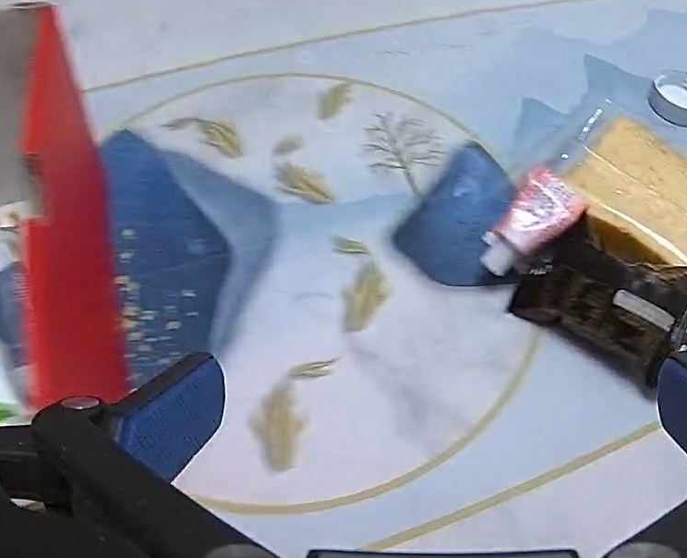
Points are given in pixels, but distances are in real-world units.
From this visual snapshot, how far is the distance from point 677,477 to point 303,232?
0.199 m

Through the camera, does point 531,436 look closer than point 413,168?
Yes

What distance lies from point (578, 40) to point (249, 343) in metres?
0.294

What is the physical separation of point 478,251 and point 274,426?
125mm

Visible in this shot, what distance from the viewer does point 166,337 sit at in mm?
293

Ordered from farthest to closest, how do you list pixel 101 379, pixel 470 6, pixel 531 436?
pixel 470 6
pixel 531 436
pixel 101 379

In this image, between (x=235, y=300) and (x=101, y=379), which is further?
(x=235, y=300)

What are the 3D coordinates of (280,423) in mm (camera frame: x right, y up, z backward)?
(-26, -57, -271)

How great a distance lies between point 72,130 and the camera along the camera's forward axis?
26.9cm

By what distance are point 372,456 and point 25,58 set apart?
0.221 meters

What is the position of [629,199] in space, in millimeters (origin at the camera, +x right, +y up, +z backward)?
(133, 36, -304)

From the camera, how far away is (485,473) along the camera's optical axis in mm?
256

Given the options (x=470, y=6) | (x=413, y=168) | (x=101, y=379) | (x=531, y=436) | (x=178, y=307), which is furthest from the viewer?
(x=470, y=6)

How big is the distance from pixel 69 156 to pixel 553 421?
219 millimetres

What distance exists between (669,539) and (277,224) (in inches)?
11.01

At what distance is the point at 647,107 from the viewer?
381mm

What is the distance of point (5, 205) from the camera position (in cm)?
33.1

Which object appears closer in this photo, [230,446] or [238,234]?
[230,446]

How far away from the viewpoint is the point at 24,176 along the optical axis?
1.053ft

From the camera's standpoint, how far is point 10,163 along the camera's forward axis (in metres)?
0.312

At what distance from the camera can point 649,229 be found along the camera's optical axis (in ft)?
0.943

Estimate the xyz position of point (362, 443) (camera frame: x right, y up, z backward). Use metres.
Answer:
(0.006, -0.064, -0.266)

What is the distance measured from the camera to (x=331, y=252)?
0.320 meters
